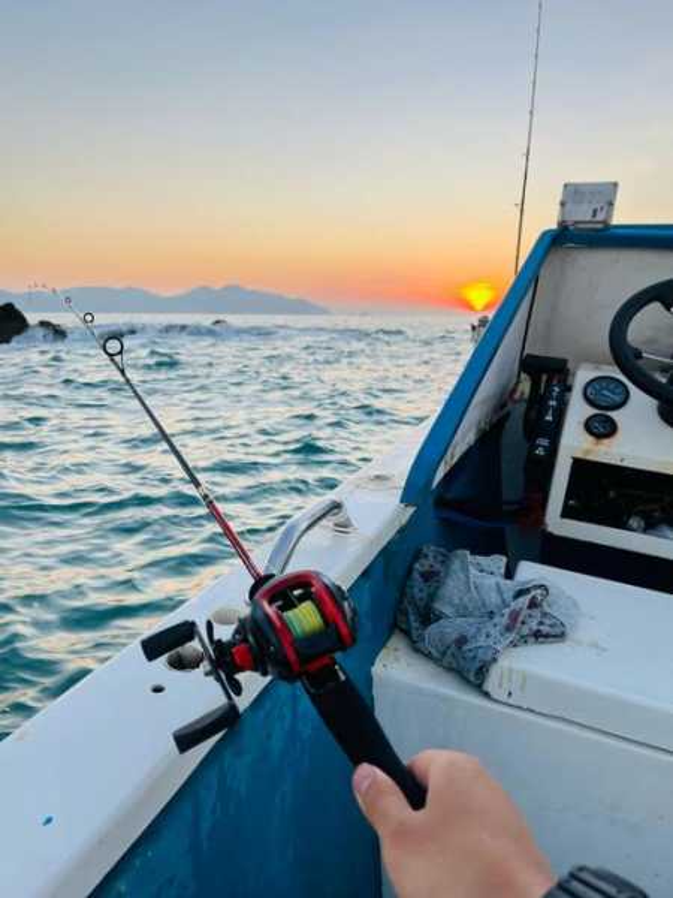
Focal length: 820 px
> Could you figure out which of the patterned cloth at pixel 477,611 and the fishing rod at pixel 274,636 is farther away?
patterned cloth
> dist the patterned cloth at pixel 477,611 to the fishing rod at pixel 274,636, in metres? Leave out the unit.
0.760
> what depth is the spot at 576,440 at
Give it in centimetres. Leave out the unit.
197.9
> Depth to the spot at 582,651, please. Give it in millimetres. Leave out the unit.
1345
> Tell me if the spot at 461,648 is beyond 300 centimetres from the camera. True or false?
False.
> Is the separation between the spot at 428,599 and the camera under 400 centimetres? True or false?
True.
